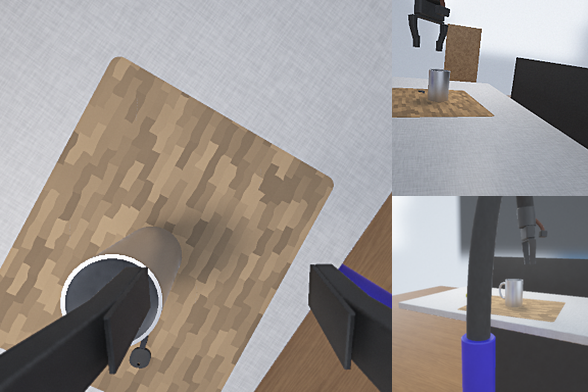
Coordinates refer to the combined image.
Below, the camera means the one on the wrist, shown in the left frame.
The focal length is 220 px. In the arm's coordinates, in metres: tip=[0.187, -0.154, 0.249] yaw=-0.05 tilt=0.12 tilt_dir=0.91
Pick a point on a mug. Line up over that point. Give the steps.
Mug: pixel (140, 251)
Going straight down, the gripper lands at: (218, 220)
Error right in the image ≈ -0.070 m
Error up in the image ≈ -0.009 m
Image right, in the arm's axes = (cos(yaw), sin(yaw)) = (cos(-0.05), sin(-0.05)) = (0.999, -0.050)
Image up, in the arm's axes = (-sin(yaw), cos(yaw)) = (0.050, 0.999)
Move = error right × image right + error up × image up = -0.070 × (0.999, -0.050) + (-0.009) × (0.050, 0.999) = (-0.070, -0.005) m
Goal = tip + move = (0.187, -0.154) + (-0.070, -0.005) = (0.117, -0.159) m
Length of the move = √((-0.070)² + (-0.005)²) = 0.070 m
Already lined up (within 0.02 m)? 0.070 ≥ 0.02, so no
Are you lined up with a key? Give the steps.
Key: pixel (140, 355)
Going straight down, the gripper lands at: (218, 220)
Error right in the image ≈ -0.105 m
Error up in the image ≈ -0.174 m
Image right, in the arm's axes = (cos(yaw), sin(yaw)) = (cos(-0.05), sin(-0.05)) = (0.999, -0.050)
Image up, in the arm's axes = (-sin(yaw), cos(yaw)) = (0.050, 0.999)
Move = error right × image right + error up × image up = -0.105 × (0.999, -0.050) + (-0.174) × (0.050, 0.999) = (-0.114, -0.169) m
Goal = tip + move = (0.187, -0.154) + (-0.114, -0.169) = (0.073, -0.323) m
Length of the move = √((-0.114)² + (-0.169)²) = 0.204 m
Lined up (within 0.02 m)? 0.204 ≥ 0.02, so no
